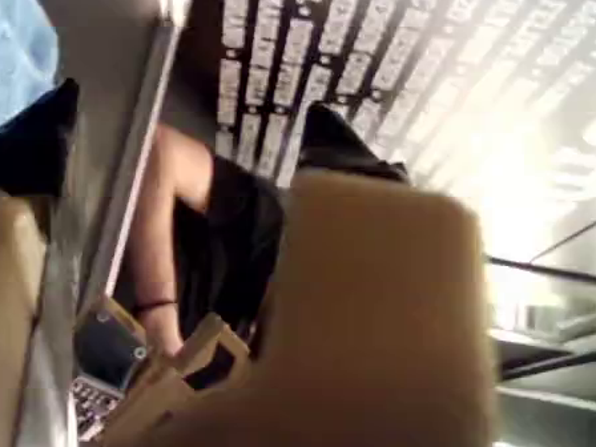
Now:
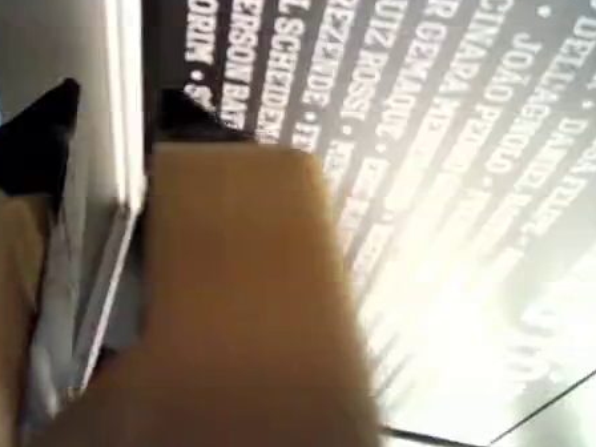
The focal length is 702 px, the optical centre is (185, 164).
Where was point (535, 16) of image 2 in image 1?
out of view
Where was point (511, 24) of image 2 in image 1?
out of view
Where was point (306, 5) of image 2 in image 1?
out of view
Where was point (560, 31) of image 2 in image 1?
out of view
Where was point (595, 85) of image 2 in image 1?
out of view
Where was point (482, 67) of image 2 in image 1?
out of view
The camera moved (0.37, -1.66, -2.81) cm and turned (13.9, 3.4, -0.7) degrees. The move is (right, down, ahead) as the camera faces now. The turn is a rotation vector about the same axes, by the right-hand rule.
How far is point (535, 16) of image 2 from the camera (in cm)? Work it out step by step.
In image 1: out of view, so can't triangulate
Estimated depth ≈ 60.9 cm
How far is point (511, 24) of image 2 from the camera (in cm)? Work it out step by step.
In image 1: out of view, so can't triangulate
Estimated depth ≈ 62.1 cm
